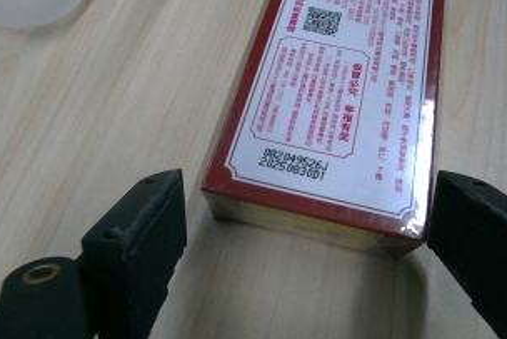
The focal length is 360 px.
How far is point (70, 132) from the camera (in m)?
0.127
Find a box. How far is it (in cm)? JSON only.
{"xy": [341, 96], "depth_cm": 11.0}
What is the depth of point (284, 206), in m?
0.096
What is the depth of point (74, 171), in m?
0.121
